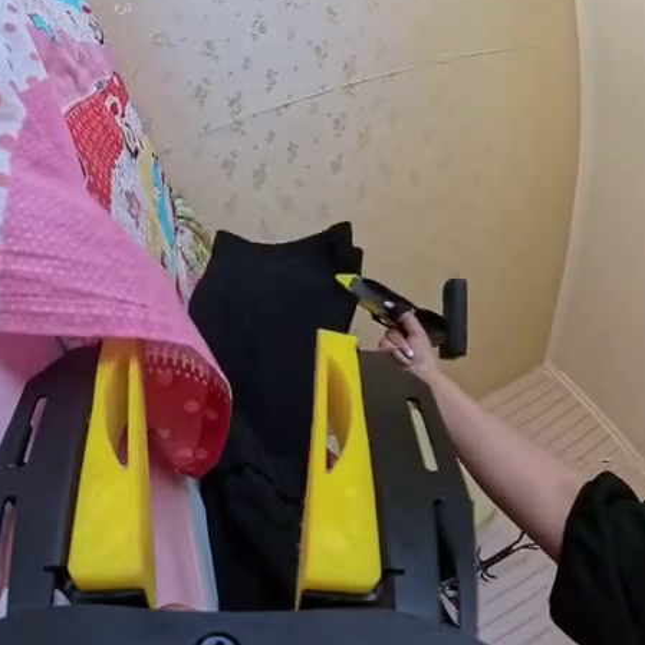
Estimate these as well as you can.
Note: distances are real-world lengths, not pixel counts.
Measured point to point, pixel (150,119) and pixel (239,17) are 20.2 inches apart.
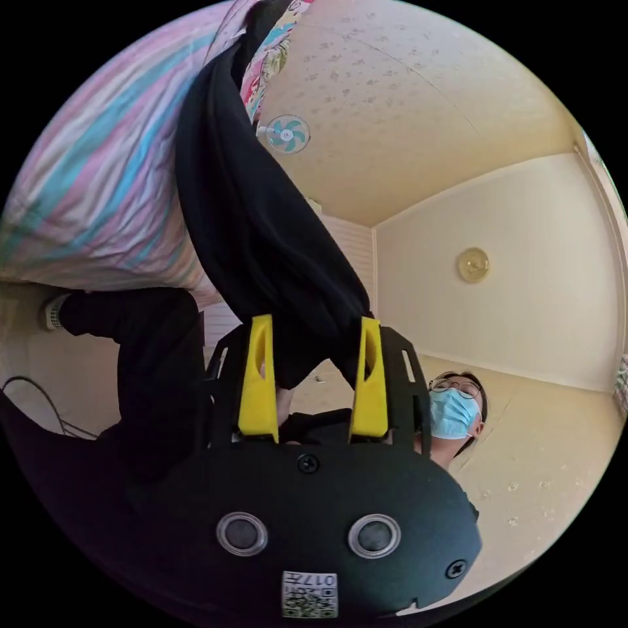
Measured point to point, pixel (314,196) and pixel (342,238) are 32.7 inches apart.
